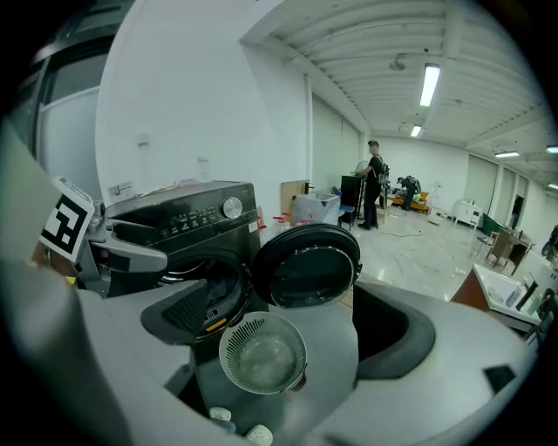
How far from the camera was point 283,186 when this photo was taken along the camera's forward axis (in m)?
1.67

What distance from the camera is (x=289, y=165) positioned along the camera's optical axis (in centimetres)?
164.3

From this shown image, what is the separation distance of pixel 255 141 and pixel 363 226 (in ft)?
8.66

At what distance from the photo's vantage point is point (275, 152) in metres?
1.45

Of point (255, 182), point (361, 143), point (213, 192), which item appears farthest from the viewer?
point (361, 143)

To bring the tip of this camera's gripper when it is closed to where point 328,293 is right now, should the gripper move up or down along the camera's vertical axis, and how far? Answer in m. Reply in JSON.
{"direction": "down", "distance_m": 0.268}

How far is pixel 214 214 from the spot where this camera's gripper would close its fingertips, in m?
0.32

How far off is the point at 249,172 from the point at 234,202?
3.333 ft

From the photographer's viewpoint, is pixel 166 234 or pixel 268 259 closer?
pixel 166 234

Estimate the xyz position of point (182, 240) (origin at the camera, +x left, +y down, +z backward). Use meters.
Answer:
(0.257, 0.054, -0.305)

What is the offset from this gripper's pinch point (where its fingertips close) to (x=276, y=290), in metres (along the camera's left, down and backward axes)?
(-0.001, 0.218, -0.368)

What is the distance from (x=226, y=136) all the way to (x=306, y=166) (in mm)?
1263

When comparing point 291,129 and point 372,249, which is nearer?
point 291,129

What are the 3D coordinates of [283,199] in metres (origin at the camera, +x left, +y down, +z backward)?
(-0.071, -0.276, -1.725)

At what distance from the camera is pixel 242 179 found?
4.117 feet

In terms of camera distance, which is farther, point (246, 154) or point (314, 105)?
point (314, 105)

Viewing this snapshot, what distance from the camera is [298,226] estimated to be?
0.44 m

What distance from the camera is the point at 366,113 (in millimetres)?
2702

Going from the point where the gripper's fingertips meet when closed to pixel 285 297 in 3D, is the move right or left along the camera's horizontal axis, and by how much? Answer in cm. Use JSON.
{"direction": "right", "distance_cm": 3.6}

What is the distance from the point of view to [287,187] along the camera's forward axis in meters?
1.72

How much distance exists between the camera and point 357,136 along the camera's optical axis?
11.901ft

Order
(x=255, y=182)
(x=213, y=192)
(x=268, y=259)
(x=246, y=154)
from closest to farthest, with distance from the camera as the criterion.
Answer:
(x=213, y=192)
(x=268, y=259)
(x=246, y=154)
(x=255, y=182)

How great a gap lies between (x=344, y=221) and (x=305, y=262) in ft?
8.36

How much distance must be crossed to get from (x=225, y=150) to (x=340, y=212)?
190.0cm

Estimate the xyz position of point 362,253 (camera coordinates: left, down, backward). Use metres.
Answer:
(-1.257, 0.487, -1.750)

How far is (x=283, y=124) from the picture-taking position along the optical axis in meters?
1.40

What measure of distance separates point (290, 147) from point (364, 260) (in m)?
1.83
